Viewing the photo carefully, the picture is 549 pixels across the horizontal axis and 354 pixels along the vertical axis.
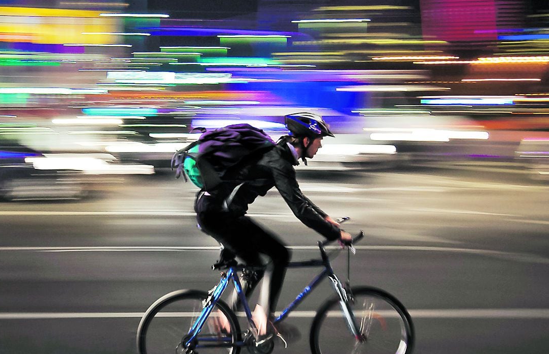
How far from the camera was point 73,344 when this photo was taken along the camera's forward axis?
5.48 metres

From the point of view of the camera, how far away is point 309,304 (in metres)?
6.69

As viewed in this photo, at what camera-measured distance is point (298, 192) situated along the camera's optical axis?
14.4 feet

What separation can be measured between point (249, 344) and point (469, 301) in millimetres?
3046

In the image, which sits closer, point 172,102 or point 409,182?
point 409,182

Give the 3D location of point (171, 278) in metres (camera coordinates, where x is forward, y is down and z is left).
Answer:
(7.88, 1.05, 1.06)

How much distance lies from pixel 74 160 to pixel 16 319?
963 cm

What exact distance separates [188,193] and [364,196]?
12.7 ft

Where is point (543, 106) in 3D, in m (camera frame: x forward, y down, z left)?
(51.24, -4.74, -18.05)

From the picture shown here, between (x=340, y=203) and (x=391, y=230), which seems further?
(x=340, y=203)

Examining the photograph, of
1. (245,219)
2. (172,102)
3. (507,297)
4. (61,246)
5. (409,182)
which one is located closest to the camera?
(245,219)

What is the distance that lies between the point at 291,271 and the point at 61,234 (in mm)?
4245

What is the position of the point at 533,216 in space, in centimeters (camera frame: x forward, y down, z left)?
(1297, 67, -442)

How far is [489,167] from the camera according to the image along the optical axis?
85.4 ft

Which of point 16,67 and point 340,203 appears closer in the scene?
point 340,203

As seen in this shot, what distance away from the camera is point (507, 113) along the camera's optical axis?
52.6m

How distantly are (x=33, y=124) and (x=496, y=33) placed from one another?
57.6 metres

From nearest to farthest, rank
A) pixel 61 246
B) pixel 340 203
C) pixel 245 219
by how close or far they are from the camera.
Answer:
pixel 245 219 < pixel 61 246 < pixel 340 203

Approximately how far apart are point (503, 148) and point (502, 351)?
28.6m

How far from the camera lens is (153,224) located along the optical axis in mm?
12027

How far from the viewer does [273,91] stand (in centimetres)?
3328

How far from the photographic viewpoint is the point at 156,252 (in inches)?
371

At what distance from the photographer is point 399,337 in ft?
15.1
